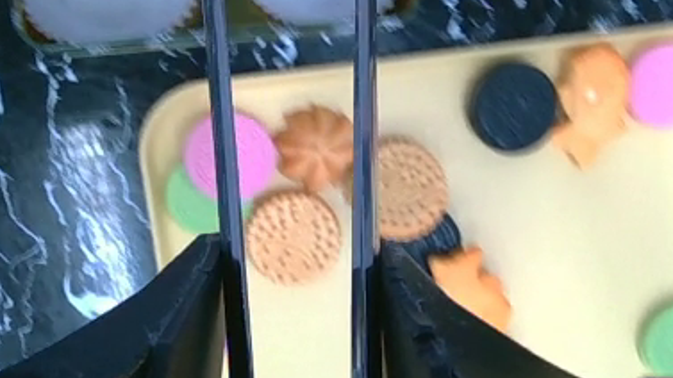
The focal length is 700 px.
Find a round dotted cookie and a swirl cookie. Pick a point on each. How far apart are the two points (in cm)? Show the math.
Round dotted cookie: at (293, 225), depth: about 34.7 cm
Swirl cookie: at (316, 139), depth: about 34.2 cm
Gap across the image: about 4.4 cm
Depth gap = 34.7 - 34.2 = 0.5 cm
Distance = sqrt(gap across the image^2 + depth gap^2) = sqrt(4.4^2 + 0.5^2) = 4.4 cm
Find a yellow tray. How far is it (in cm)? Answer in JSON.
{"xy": [589, 246], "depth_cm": 37.7}
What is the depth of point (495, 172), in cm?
36.5
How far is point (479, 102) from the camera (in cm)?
34.7
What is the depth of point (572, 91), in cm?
35.1
